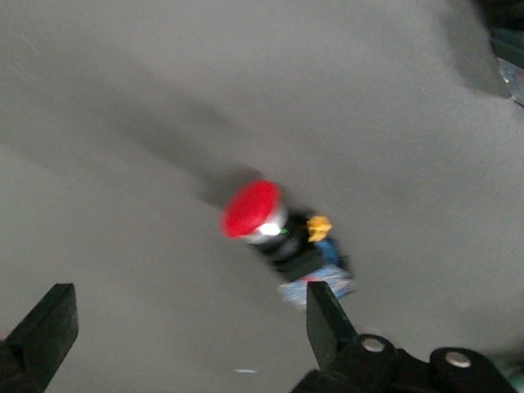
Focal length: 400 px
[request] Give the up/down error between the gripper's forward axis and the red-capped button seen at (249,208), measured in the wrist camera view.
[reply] 32 millimetres up
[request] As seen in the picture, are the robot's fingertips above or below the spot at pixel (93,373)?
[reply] above
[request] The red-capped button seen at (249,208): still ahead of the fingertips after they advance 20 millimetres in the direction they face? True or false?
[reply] true
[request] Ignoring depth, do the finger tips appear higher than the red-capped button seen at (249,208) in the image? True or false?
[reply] false
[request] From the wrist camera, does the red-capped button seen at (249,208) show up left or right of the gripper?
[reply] right
